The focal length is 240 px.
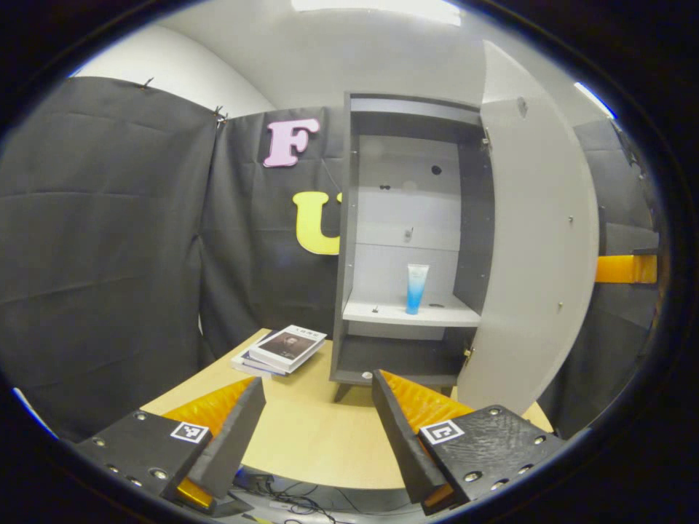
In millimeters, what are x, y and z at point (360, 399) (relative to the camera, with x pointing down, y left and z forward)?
(499, -53, 630)

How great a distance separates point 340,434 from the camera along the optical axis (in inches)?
18.11

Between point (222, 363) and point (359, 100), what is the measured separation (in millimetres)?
1114

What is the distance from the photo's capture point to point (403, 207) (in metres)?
0.81

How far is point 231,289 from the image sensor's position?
1070 millimetres

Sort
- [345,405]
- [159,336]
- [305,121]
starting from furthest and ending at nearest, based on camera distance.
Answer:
[305,121]
[159,336]
[345,405]

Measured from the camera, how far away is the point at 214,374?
64.4cm

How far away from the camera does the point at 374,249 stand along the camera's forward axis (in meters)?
0.83

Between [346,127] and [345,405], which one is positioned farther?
[345,405]

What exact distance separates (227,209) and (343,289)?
0.88 meters

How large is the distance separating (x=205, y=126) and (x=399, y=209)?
4.153 feet

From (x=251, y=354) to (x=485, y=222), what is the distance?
0.88m

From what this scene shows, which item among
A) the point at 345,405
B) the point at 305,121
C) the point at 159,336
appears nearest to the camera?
the point at 345,405

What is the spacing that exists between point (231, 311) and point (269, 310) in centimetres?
21.0

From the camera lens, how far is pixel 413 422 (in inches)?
3.36

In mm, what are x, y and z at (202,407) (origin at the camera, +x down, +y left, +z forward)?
(91, 77, 84)

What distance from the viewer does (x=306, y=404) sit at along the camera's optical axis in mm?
583

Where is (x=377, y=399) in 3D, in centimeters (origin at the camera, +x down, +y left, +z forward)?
(10.4, -2.2, 13.1)

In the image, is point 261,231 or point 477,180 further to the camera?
point 261,231

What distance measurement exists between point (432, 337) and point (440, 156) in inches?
30.87

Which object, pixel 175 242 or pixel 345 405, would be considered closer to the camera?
pixel 345 405

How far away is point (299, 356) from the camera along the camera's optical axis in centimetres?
70.5

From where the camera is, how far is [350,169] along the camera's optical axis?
0.51m
